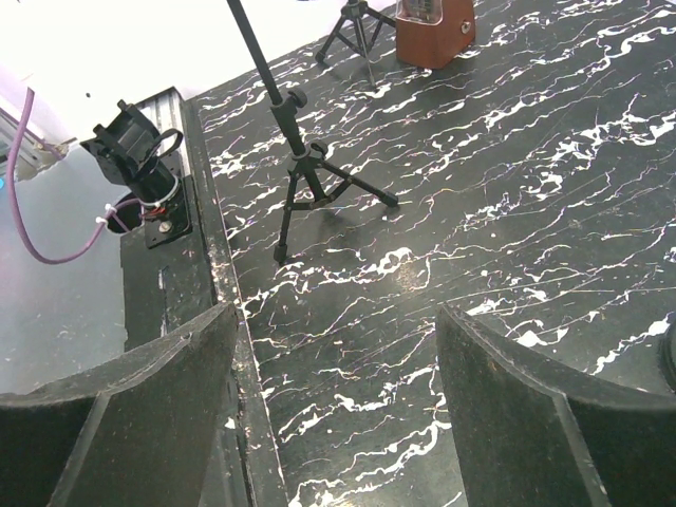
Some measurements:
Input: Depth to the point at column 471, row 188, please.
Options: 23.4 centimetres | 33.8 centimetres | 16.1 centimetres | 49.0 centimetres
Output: 49.0 centimetres
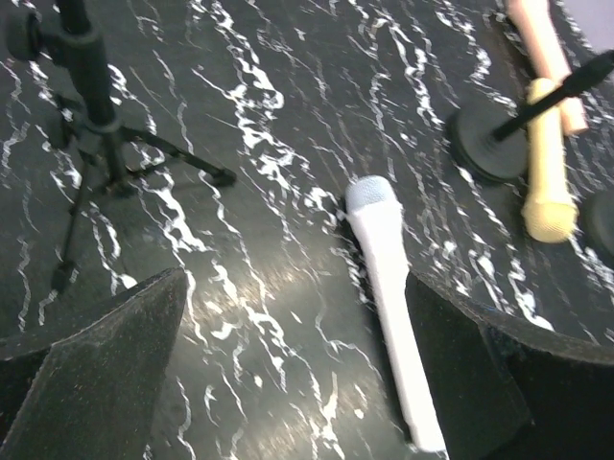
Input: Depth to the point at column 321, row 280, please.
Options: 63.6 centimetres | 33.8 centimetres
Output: 33.8 centimetres
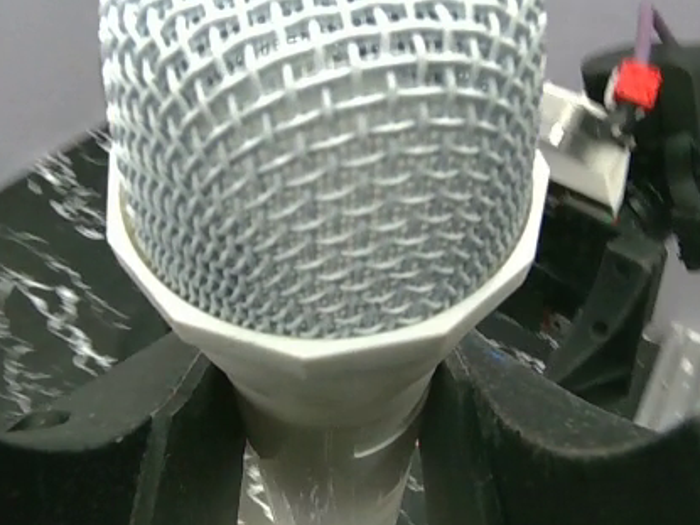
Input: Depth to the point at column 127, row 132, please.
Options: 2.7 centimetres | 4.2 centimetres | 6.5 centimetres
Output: 6.5 centimetres
